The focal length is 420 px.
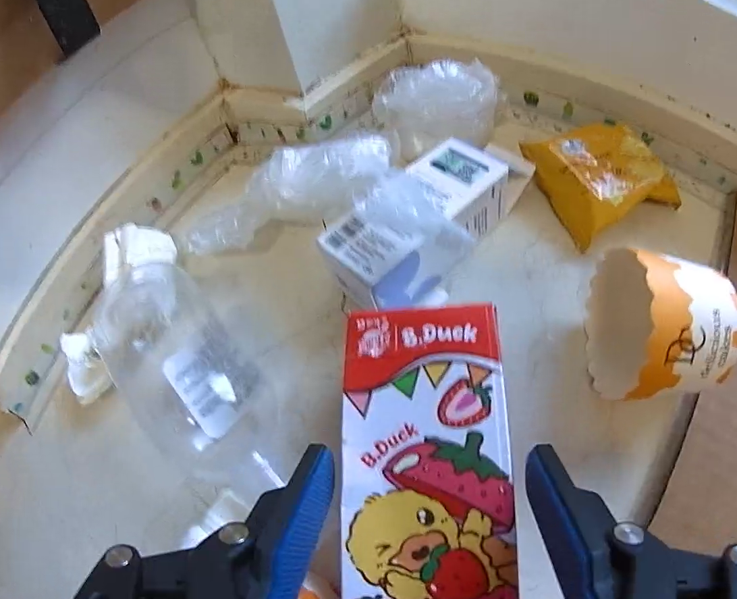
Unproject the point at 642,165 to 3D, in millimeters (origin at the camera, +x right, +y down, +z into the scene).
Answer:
(135, -73, 169)

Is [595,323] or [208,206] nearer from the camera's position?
[595,323]

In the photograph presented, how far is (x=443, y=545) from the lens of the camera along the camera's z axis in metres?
0.09

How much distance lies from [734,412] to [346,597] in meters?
0.16

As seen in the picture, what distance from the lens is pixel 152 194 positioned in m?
0.25

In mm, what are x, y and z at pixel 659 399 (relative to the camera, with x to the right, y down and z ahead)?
(116, 38, 132)

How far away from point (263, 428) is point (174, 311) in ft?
0.25

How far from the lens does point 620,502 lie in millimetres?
117

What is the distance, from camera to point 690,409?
124 mm

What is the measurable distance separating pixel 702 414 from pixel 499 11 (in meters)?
0.25

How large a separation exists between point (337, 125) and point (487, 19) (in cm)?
11.9

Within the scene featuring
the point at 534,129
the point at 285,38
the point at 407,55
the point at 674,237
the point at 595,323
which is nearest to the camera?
the point at 595,323

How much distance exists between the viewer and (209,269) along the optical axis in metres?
0.22

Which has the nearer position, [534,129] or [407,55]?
[534,129]

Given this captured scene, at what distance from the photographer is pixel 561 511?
7.4cm

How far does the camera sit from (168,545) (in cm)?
14.6

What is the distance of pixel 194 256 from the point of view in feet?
0.76

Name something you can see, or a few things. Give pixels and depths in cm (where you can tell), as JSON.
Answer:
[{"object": "strawberry milk carton", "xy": [428, 508], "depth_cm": 9.7}, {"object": "clear plastic bottle", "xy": [179, 367]}, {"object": "yellow snack bag", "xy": [604, 177], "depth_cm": 16.9}]
